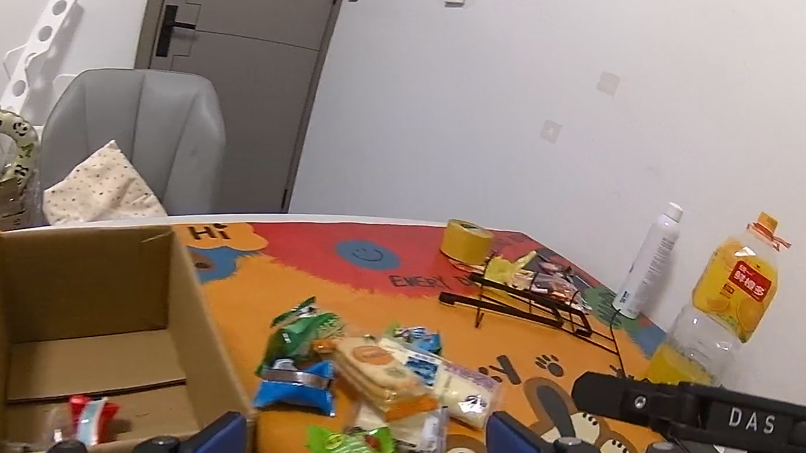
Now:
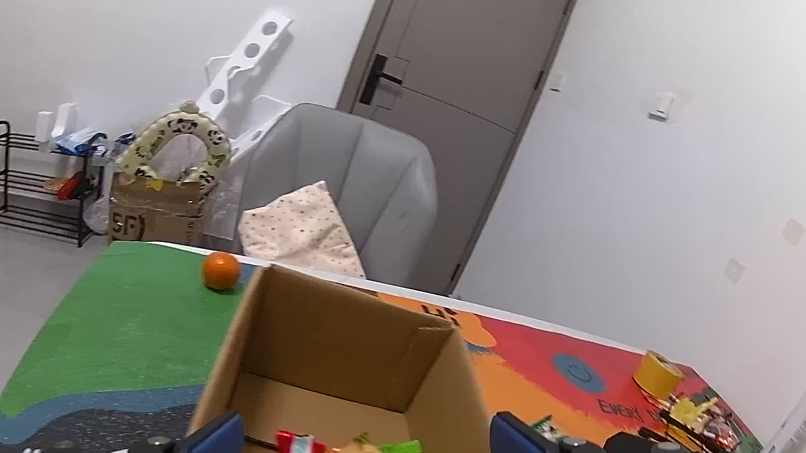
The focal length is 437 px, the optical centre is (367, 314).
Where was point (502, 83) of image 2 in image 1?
[298, 4]
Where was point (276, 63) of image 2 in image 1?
[70, 40]
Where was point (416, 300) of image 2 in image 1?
[184, 224]
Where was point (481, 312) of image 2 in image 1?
[256, 219]
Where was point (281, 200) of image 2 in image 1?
[77, 170]
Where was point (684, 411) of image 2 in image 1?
[498, 270]
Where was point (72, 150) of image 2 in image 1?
out of view
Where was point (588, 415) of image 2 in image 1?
[374, 292]
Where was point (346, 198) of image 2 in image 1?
[139, 150]
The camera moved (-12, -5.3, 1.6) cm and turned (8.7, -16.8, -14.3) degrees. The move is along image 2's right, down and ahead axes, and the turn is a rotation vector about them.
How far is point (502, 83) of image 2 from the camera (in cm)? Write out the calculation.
Match in image 1: (298, 4)
Lens distortion: too large to triangulate
Depth ≈ 177.4 cm
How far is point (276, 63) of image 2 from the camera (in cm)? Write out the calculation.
Match in image 1: (70, 40)
Lens distortion: too large to triangulate
Depth ≈ 160.6 cm
